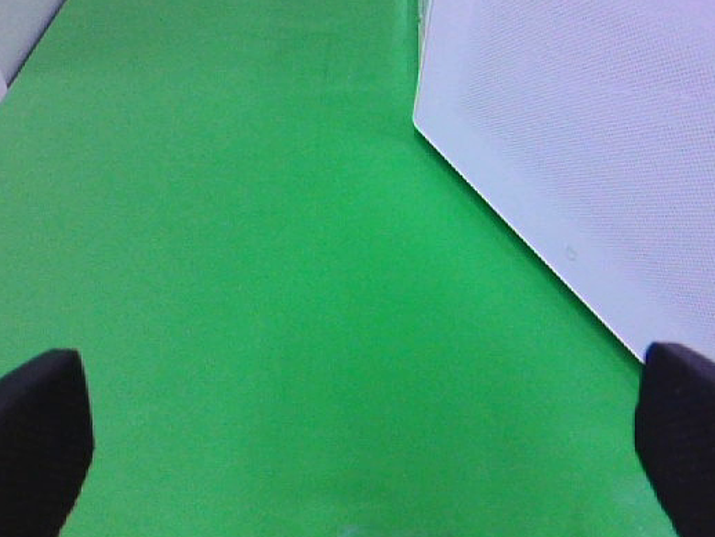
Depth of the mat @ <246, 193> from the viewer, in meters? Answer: Maybe 0.50 meters.
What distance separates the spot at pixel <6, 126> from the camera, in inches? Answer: I'd say 21 inches.
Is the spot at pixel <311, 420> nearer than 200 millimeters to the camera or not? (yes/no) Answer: No
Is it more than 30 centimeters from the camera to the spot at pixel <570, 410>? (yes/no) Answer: Yes
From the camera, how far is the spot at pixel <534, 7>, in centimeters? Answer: 37 centimeters.
